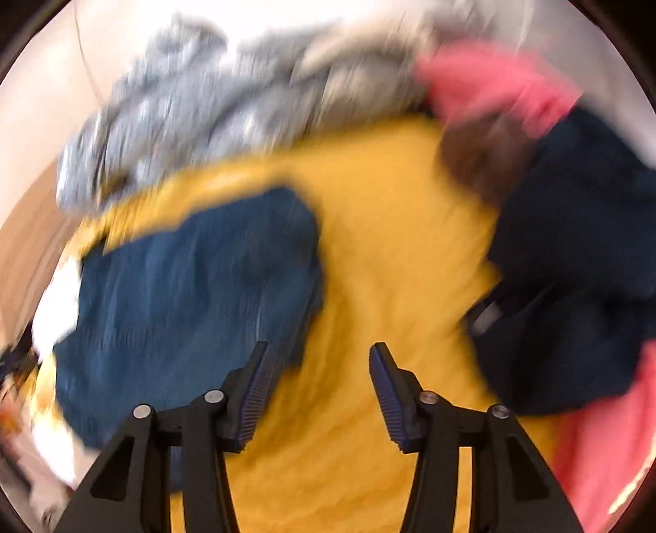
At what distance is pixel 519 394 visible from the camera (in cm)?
10.9

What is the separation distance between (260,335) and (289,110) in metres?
0.370

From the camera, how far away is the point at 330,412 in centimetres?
16.0

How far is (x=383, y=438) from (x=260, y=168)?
0.405 m

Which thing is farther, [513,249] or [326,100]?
[326,100]

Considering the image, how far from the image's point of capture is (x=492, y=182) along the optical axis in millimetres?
202

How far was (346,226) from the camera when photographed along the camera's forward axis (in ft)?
0.833

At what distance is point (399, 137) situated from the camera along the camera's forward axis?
0.335 metres

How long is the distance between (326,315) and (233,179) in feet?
1.034

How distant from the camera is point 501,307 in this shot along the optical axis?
0.129m

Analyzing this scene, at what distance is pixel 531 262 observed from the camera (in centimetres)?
12.2

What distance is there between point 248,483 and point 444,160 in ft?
1.273

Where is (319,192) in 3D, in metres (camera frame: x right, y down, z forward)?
(-0.002, -0.113, 0.300)

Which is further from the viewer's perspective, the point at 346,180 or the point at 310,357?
the point at 346,180

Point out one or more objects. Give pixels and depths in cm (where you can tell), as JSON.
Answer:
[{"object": "denim jacket", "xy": [189, 295]}, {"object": "yellow blanket", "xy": [394, 246], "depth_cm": 22.6}]

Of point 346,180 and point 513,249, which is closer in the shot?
point 513,249

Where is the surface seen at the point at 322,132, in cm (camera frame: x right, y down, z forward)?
(0.3, -26.9, 39.4)

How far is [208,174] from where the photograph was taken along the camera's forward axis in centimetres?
44.0
